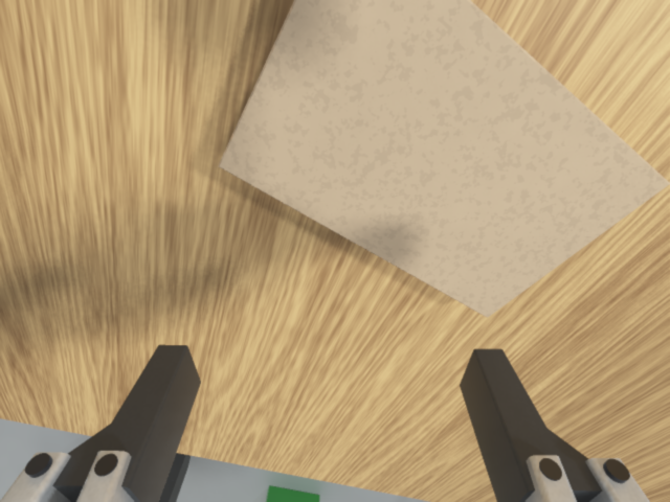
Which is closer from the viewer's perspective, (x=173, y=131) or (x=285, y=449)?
(x=173, y=131)

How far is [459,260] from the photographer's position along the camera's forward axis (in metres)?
0.200

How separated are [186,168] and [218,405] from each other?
25.8cm

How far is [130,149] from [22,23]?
6.6 centimetres

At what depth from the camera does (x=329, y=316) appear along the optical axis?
26.8 centimetres

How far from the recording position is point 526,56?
0.139 m

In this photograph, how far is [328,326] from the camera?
0.902 ft

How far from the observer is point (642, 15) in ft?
0.487

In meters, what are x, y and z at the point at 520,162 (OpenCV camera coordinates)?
(0.088, -0.042, 0.164)

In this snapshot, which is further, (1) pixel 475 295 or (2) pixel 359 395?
(2) pixel 359 395

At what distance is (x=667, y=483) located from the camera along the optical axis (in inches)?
16.24

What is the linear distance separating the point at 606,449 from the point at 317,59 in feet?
1.558

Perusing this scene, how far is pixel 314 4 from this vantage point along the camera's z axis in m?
0.132

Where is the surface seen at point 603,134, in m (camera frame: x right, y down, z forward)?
(0.120, -0.052, 0.155)

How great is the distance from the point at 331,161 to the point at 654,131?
16.6 cm

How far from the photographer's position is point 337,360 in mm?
300
